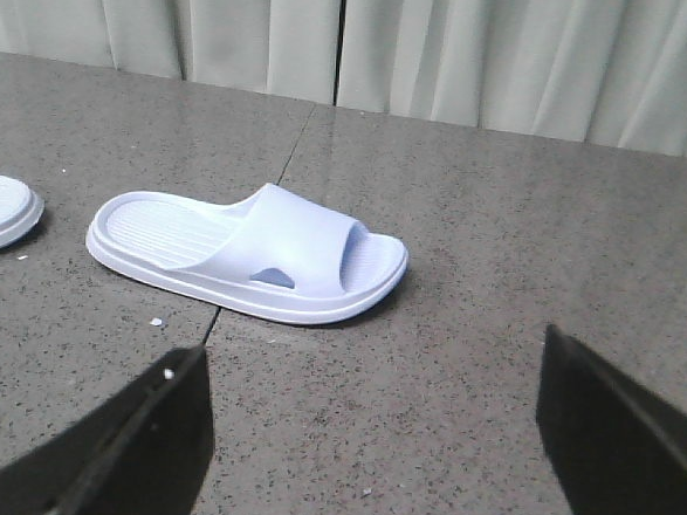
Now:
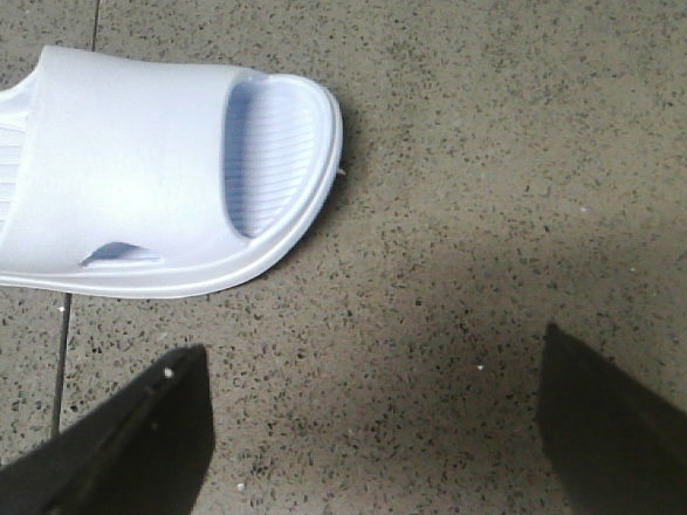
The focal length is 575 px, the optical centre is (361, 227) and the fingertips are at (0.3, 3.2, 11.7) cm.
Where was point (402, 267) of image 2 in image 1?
[427, 343]
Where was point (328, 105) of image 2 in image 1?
[402, 249]
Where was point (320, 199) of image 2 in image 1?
[389, 286]
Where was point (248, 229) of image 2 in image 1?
[346, 288]
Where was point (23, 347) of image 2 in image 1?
[183, 326]
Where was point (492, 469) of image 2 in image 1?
[474, 456]
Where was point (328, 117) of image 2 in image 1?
[401, 254]
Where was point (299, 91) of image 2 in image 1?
[385, 242]
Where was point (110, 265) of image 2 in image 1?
[264, 284]
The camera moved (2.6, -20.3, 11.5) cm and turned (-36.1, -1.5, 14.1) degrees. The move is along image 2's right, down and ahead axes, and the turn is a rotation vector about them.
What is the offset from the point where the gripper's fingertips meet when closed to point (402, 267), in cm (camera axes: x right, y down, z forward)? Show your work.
Same point in image 1: (427, 343)
Lens distortion: small
Corrected for the turn = (427, 343) rotated by (36.1, 1.5, -14.1) degrees = (429, -59)
Shift in y = -59 - 267 = -326 px
Pixels from centre = -59 - 227 = -286 px
Depth = (focal length * move down - pixels from centre * move ahead) / shift = (575 * (-20.3) - (-286) * 11.5) / (-326) = (-11672.5 - (-3289)) / (-326) = -8383.5 / (-326) = 25.7 cm
Right of the camera = (x - centre x) * depth / focal length = (402 - 361) * 25.7 / 575 = 1.8 cm
Down from the camera = (y - centre y) * depth / focal length = (267 - 227) * 25.7 / 575 = 1.8 cm
From the fingertips = (right, down, depth) - fingertips = (1.8, 1.8, 25.7) - (0.3, 3.2, 11.7) = (1.5, -1.4, 14.0) cm
Would the fingertips close on that exact spot? no
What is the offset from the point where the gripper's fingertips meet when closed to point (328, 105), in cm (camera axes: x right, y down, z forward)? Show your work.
Same point in image 1: (402, 249)
Lens distortion: small
Corrected for the turn = (402, 249) rotated by (36.1, 1.5, -14.1) degrees = (380, -172)
Shift in y = -172 - 105 = -277 px
Pixels from centre = -172 - 227 = -399 px
Depth = (focal length * move down - pixels from centre * move ahead) / shift = (575 * (-20.3) - (-399) * 11.5) / (-277) = (-11672.5 - (-4588.5)) / (-277) = -7084 / (-277) = 25.6 cm
Right of the camera = (x - centre x) * depth / focal length = (328 - 361) * 25.6 / 575 = -1.5 cm
Down from the camera = (y - centre y) * depth / focal length = (105 - 227) * 25.6 / 575 = -5.4 cm
From the fingertips = (right, down, depth) - fingertips = (-1.5, -5.4, 25.6) - (0.3, 3.2, 11.7) = (-1.8, -8.6, 13.9) cm
Would the fingertips close on that exact spot? no
